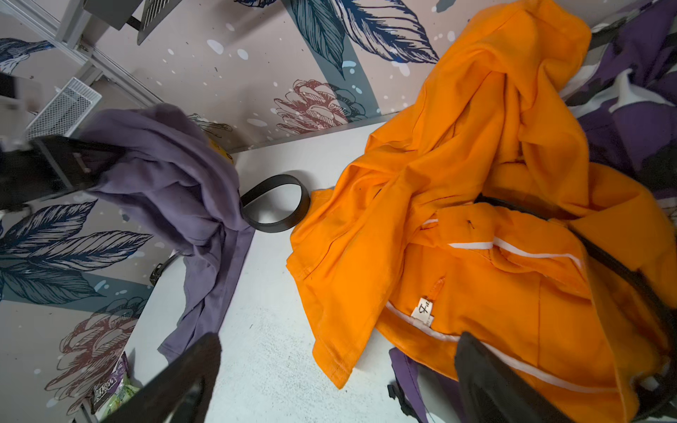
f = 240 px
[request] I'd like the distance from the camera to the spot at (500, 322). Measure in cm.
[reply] I'd say 25.5 cm.
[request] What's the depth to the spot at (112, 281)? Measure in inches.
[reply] Its depth is about 25.8 in.
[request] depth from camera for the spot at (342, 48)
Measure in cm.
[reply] Estimated at 44.0 cm.
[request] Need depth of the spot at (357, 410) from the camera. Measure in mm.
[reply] It's about 295 mm away.
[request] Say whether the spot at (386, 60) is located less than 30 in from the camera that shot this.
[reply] Yes
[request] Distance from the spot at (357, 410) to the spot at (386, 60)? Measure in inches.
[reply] Straight line: 20.2 in.
